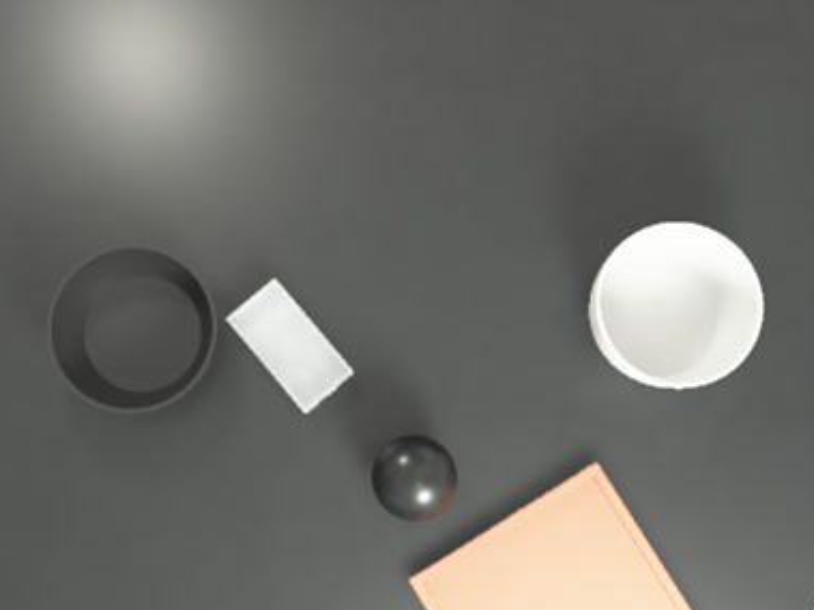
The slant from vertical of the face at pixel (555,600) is 90°.
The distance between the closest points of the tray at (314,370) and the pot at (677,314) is 19.1 cm.
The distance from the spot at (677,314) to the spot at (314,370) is 29.9 cm.
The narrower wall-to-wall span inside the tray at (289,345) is 4.5 cm.
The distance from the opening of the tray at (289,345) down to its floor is 1.3 cm.
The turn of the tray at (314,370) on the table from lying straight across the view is 50°.
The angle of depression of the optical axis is 82°.
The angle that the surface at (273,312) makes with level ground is 0°.
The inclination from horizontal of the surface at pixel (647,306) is 0°.
